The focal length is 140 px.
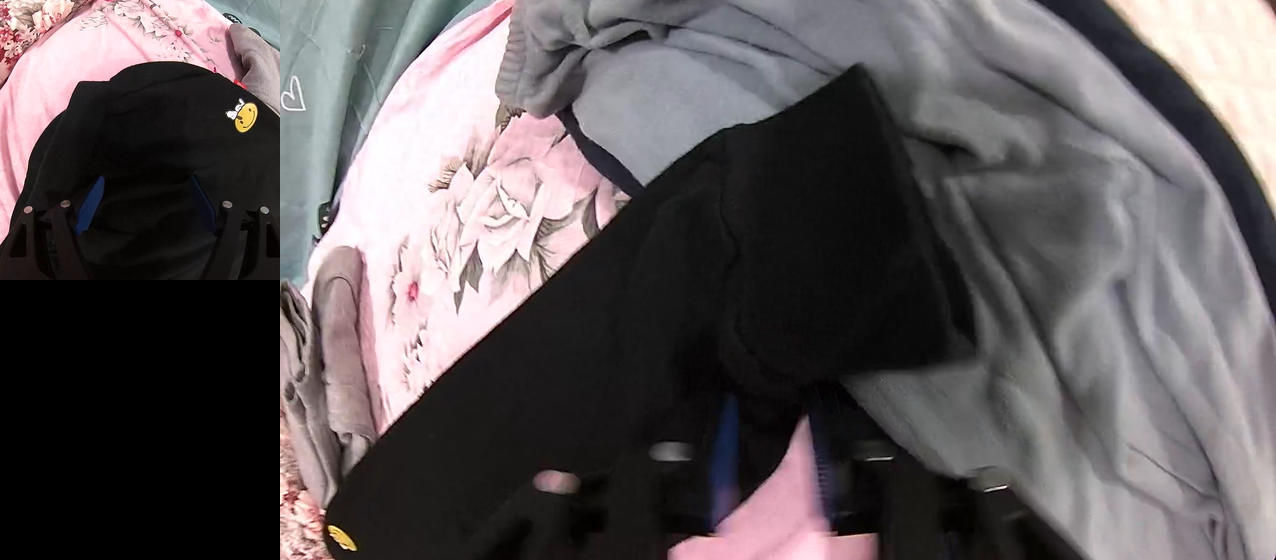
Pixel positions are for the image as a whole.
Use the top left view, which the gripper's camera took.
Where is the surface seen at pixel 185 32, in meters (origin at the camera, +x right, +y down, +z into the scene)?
(0.083, -0.203, 0.196)

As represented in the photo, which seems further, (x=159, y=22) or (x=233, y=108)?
(x=159, y=22)

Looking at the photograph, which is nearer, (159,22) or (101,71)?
(101,71)

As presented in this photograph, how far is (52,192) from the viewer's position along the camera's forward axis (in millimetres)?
90

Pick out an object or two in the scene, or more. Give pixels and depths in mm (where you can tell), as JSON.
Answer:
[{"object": "pink floral bedsheet", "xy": [39, 90], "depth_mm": 133}, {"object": "grey garment", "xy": [267, 80]}]

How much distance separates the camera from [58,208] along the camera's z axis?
0.224 feet

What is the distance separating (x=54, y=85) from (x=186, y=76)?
0.150 metres

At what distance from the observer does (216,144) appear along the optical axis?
0.442ft

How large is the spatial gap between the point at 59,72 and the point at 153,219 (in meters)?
0.197

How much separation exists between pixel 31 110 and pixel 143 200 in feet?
0.515

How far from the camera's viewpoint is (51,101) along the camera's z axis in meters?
0.134

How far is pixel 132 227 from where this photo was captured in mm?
111

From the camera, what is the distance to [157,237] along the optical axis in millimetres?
108

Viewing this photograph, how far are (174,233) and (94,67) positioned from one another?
0.204m

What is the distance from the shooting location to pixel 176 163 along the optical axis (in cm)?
12.8

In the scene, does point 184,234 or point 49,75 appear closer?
point 184,234

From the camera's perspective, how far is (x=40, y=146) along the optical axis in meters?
0.101

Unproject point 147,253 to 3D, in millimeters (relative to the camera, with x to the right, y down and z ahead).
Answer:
(6, 106, 101)
